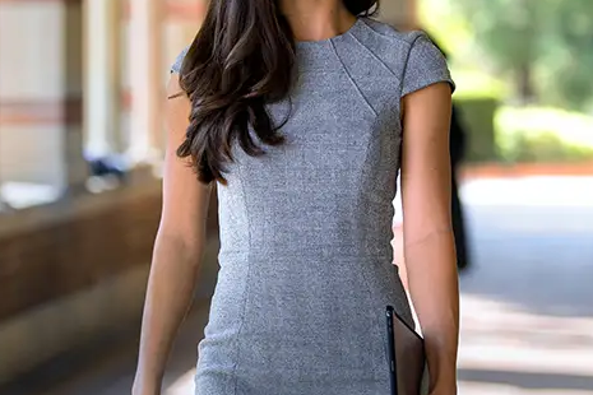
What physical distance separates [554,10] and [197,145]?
111ft

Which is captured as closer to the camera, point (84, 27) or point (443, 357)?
point (443, 357)

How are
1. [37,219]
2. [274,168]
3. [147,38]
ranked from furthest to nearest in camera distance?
1. [147,38]
2. [37,219]
3. [274,168]

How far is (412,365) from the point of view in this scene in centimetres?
252

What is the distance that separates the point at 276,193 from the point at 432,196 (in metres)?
0.23

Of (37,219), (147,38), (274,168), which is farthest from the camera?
(147,38)

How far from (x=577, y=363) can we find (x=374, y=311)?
6.74m

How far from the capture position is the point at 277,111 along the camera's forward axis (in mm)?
2574

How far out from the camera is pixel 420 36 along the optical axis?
2673 millimetres

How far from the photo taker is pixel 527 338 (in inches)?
396

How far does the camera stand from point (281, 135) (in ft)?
8.40

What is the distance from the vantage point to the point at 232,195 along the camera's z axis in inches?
103

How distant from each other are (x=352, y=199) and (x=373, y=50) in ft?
0.72

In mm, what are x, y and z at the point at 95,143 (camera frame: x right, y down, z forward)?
(-1148, -309, 11123)

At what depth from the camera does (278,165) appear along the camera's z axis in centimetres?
256

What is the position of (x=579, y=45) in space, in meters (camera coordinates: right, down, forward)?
(5.28, -2.84, 36.46)

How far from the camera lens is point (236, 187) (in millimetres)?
2597

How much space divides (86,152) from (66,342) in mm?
1613

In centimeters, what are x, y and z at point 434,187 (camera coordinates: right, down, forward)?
(19, -1, 265)

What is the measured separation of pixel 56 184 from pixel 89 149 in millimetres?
1743

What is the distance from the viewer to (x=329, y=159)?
256cm

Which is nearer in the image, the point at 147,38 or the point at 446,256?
the point at 446,256
